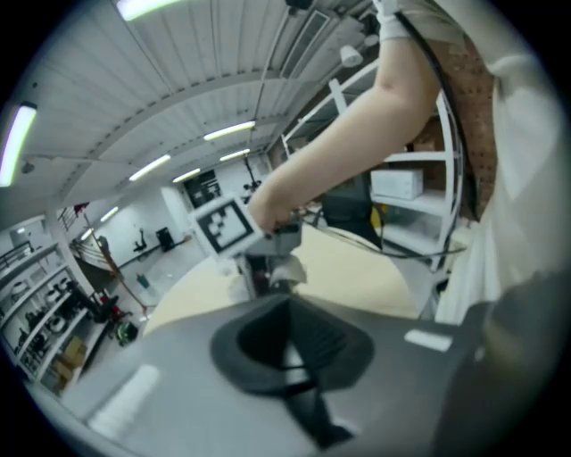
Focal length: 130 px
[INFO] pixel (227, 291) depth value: 17.9 in
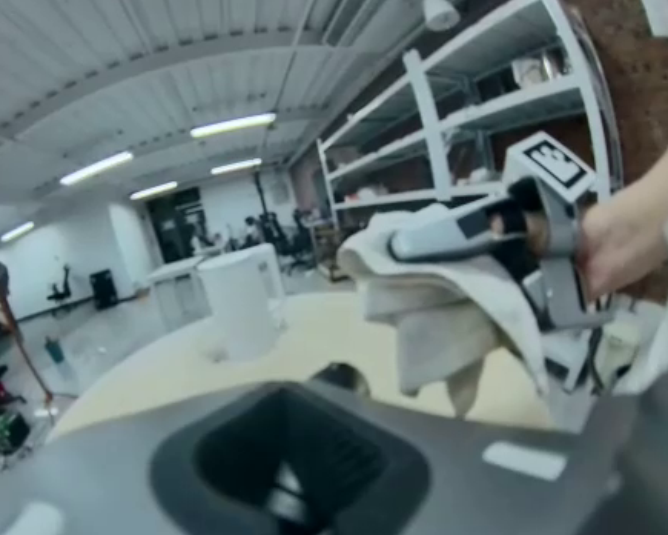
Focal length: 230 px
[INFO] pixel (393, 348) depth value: 18.7 in
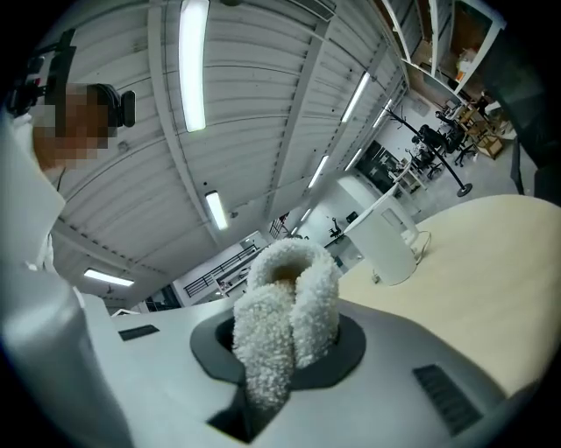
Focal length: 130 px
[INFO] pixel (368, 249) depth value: 14.7 in
